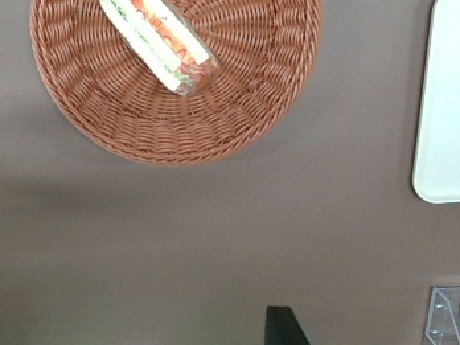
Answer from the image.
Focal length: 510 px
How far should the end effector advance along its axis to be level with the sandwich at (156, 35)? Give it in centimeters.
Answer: approximately 33.5cm
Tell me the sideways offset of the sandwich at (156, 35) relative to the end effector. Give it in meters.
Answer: right by 0.014m
